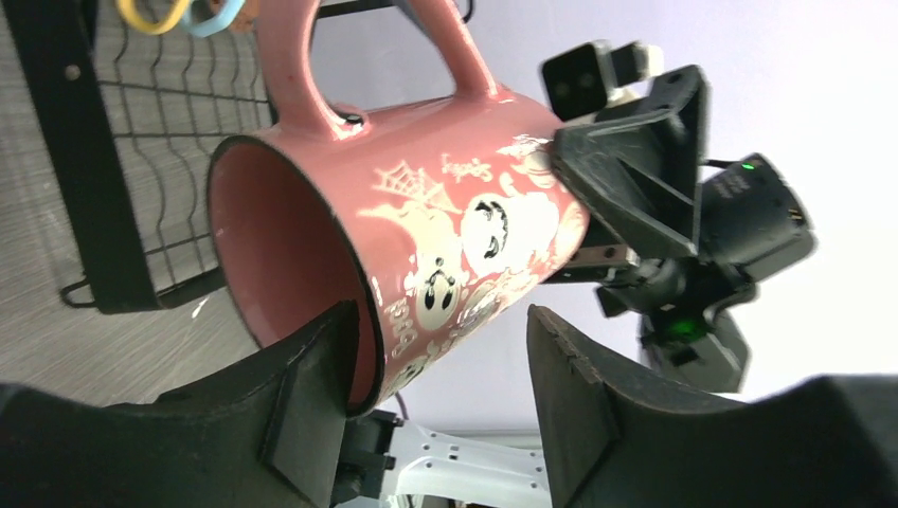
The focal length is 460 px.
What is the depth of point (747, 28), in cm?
55.8
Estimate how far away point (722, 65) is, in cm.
57.7
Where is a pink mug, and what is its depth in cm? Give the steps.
Position in the image: (397, 209)
Edges: (257, 32), (480, 325)
Apparent size = √((480 - 257)² + (325 - 32)²) = 368 px
Physical size ≈ 10.3 cm
Distance = focal length × physical size / apparent size = 460 × 10.3 / 368 = 12.9 cm
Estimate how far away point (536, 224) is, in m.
0.154
